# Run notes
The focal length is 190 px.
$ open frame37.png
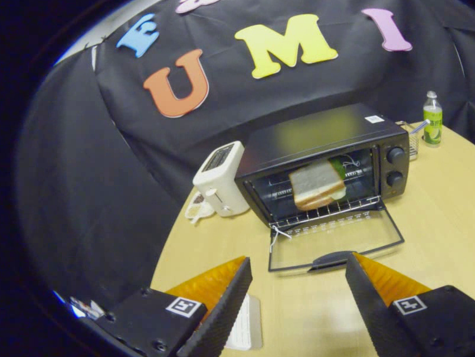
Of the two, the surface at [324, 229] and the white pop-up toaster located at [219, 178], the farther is the white pop-up toaster located at [219, 178].
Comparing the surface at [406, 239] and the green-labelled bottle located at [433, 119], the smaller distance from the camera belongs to the surface at [406, 239].
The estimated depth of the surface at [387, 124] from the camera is 0.27 m.
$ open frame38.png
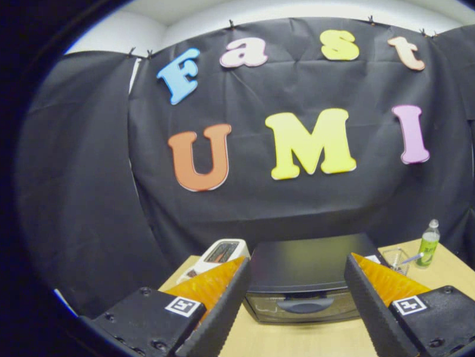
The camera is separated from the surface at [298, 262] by 0.38 m.
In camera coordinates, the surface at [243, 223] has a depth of 0.82 m.
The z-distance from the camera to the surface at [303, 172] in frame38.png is 0.75 m.
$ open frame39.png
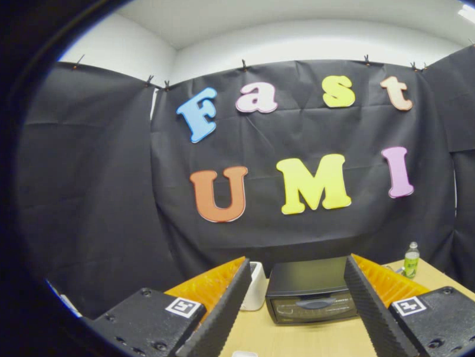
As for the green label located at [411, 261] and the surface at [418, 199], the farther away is the surface at [418, 199].
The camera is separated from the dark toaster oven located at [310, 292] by 0.41 m.
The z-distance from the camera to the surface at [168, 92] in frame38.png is 0.92 m.
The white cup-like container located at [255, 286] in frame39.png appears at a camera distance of 0.57 m.
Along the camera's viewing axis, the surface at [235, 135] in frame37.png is 0.77 m out.
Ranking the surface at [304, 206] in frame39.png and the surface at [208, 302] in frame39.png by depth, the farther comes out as the surface at [304, 206] in frame39.png.
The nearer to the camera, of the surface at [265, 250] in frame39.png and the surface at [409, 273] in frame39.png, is the surface at [409, 273] in frame39.png.
